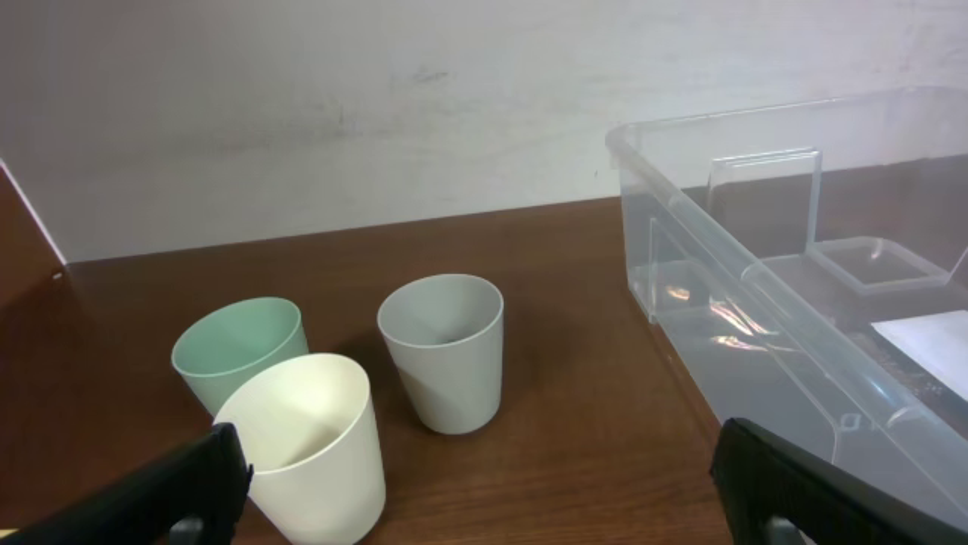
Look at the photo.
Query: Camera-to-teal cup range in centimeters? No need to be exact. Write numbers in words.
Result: Thirty-four centimetres
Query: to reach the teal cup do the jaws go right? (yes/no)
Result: No
